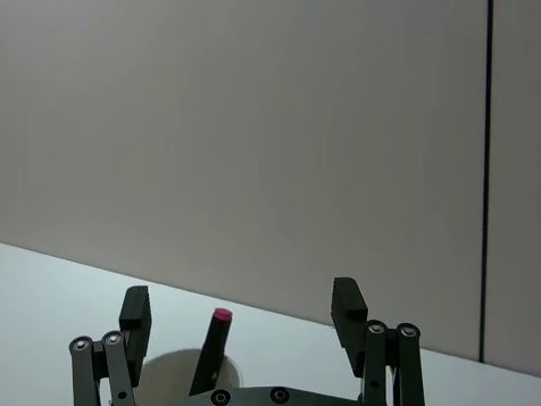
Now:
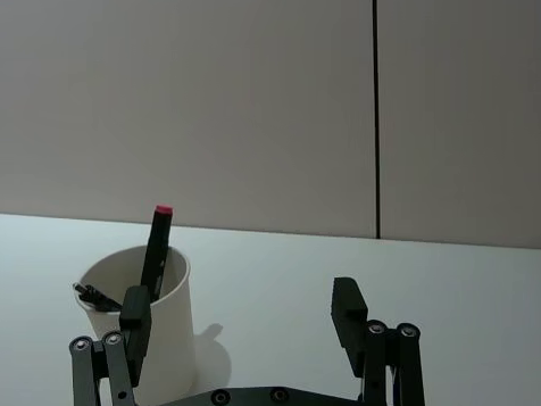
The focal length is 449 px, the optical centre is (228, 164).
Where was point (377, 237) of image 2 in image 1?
[480, 358]
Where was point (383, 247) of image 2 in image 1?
[487, 375]
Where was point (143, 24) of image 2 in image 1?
[232, 97]
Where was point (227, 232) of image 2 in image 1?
[302, 321]
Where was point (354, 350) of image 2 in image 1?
on the gripper
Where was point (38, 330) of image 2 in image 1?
hidden
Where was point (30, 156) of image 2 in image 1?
[115, 212]
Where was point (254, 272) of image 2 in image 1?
[325, 378]
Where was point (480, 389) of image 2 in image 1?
out of view
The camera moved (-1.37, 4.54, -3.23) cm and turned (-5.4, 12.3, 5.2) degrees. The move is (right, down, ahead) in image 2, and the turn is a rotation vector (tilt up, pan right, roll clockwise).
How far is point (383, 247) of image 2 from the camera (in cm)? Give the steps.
Same point in image 1: (487, 375)
Lens distortion: small
With the camera's turn undone = (487, 375) rotated by (5.4, -12.3, -5.2) degrees = (378, 292)
Shift in y = 292 - 247 = 45 px
Pixels from centre = 292 - 164 = 128 px
Depth = (focal length * move down - pixels from centre * move ahead) / shift = (449 * 4.54 - 128 * (-3.23)) / 45 = (2038.46 - (-413.44)) / 45 = 2451.9 / 45 = 54.5 cm
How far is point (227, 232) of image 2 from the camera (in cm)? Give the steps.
Same point in image 1: (302, 321)
Lens distortion: small
With the camera's turn undone = (302, 321) rotated by (5.4, -12.3, -5.2) degrees = (216, 270)
Shift in y = 270 - 232 = 38 px
Pixels from centre = 270 - 164 = 106 px
Depth = (focal length * move down - pixels from centre * move ahead) / shift = (449 * 4.54 - 106 * (-3.23)) / 38 = (2038.46 - (-342.38)) / 38 = 2380.84 / 38 = 62.7 cm
